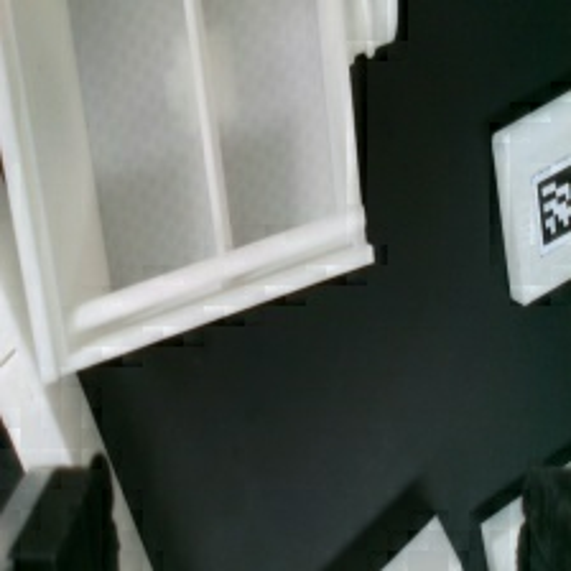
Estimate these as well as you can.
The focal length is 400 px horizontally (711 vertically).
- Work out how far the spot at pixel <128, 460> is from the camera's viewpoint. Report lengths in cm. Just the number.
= 22.3
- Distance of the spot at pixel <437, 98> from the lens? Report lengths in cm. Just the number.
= 22.1
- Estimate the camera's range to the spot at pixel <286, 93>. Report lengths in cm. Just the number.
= 21.3
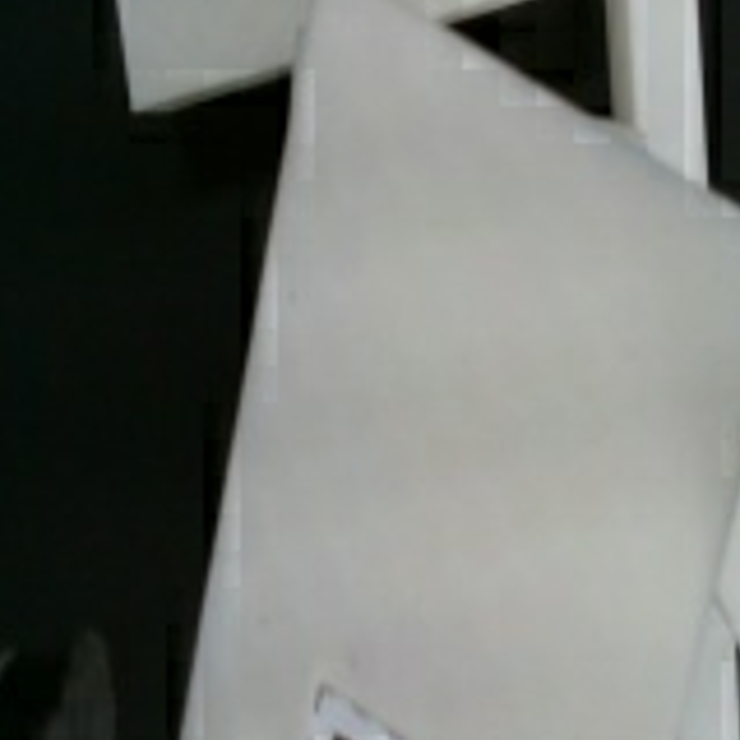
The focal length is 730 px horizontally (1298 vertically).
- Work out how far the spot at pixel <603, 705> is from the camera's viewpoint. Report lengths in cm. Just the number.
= 8.7
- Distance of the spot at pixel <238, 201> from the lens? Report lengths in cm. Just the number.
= 25.8
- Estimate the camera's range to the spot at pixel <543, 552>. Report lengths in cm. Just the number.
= 8.6
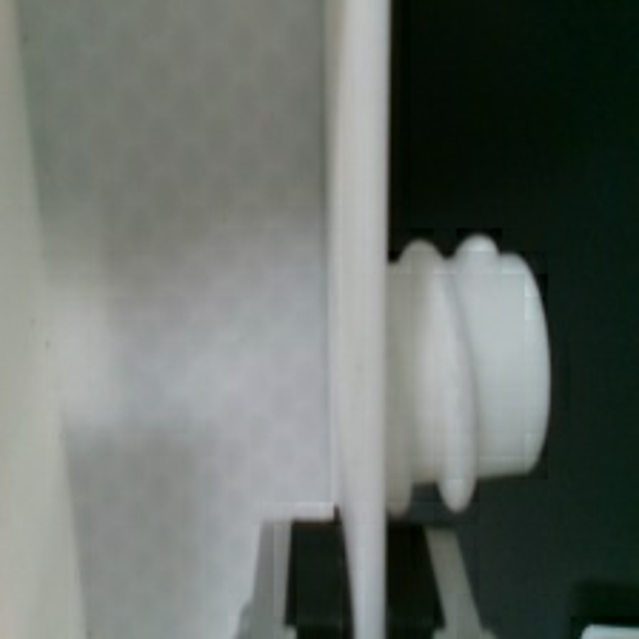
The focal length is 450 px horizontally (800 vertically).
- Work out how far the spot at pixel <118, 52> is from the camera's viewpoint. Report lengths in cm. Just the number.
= 9.9
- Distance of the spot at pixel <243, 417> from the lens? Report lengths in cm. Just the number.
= 11.4
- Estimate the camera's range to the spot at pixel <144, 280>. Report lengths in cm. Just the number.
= 10.7
